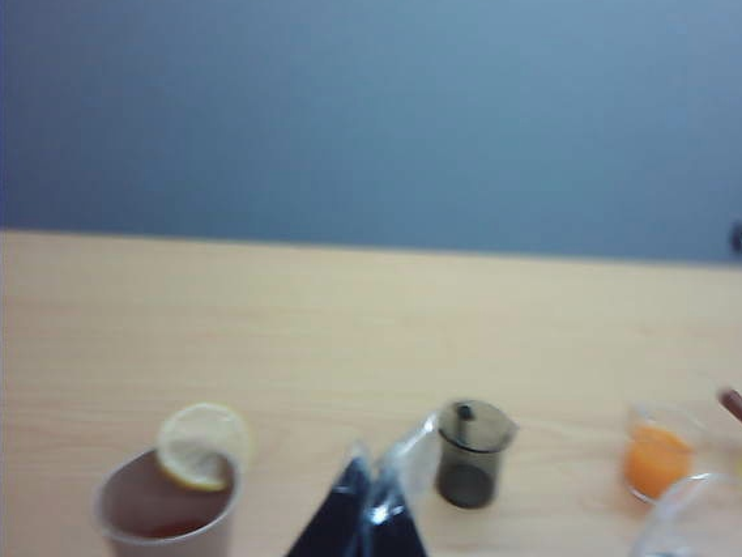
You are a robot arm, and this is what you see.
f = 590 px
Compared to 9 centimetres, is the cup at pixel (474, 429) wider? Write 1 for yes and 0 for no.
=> 0
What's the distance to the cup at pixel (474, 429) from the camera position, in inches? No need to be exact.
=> ~18 inches.
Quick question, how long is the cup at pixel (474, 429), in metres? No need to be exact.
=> ~0.08 metres.
